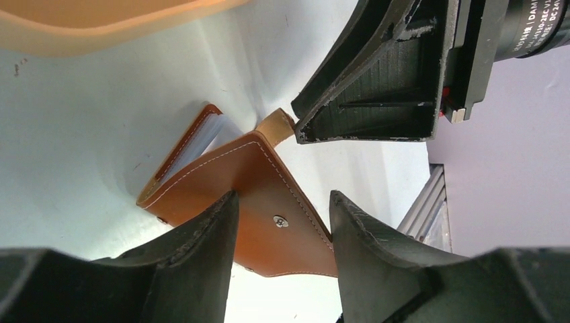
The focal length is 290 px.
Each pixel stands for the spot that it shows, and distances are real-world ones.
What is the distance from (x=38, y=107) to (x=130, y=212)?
62 mm

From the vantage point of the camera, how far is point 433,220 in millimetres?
522

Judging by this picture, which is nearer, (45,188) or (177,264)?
(177,264)

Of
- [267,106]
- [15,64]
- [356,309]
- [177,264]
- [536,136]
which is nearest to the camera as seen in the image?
[177,264]

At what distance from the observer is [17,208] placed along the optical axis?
4.62 inches

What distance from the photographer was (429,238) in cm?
49.9

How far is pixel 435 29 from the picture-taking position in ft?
0.433

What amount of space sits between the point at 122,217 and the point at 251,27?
0.151 m

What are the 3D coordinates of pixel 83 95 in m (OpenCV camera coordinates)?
(-0.095, -0.031, 0.133)

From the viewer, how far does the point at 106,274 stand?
4.4cm

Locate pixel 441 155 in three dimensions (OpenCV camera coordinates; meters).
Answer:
(0.308, -0.013, 0.570)

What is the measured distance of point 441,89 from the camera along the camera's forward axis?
146mm

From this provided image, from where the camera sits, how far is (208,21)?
0.182 m

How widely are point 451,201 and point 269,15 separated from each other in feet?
1.815

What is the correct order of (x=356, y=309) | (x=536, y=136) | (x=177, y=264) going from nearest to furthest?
(x=177, y=264) → (x=356, y=309) → (x=536, y=136)

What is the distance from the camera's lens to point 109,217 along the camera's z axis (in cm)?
14.2

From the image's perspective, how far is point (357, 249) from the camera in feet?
0.287

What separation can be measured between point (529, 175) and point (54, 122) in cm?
63.5

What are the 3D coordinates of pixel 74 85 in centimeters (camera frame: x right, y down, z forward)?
(-9.7, -3.5, 13.1)

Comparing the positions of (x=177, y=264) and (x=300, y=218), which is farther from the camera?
(x=300, y=218)

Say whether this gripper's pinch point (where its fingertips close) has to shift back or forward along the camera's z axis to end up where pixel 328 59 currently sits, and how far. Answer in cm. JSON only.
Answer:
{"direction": "forward", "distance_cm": 3.6}

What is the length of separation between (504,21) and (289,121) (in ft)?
0.402

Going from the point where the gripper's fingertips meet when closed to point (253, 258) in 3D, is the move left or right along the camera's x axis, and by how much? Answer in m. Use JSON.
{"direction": "left", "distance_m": 0.019}

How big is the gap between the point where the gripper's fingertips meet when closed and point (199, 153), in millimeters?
54

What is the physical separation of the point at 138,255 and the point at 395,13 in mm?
141

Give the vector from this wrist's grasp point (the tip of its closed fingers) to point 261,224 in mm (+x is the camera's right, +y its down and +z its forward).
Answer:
(-12, 15, 5)

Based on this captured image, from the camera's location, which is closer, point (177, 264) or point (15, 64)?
point (177, 264)
